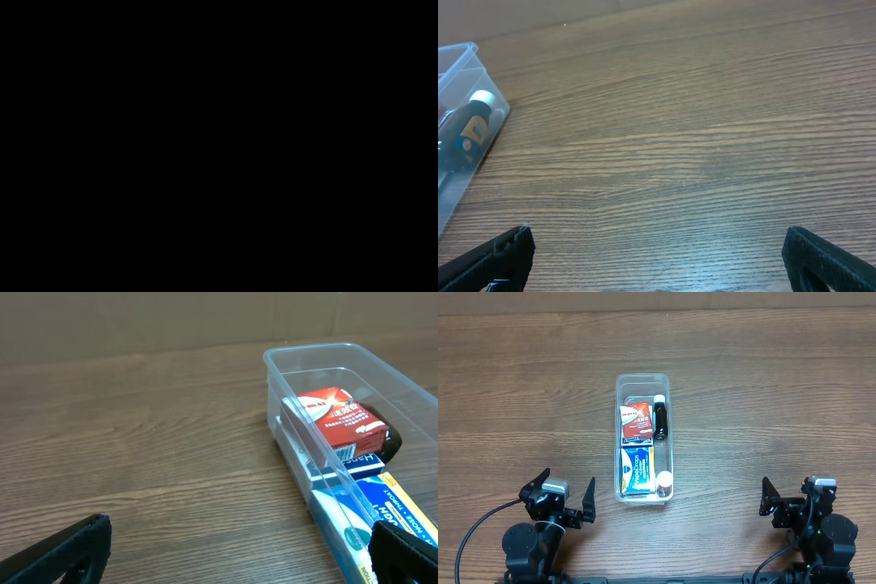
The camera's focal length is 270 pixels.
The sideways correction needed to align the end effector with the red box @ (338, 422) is 3.8 inches right.
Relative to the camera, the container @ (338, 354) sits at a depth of 13.7 inches.
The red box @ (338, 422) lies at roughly 10.3 inches from the camera.
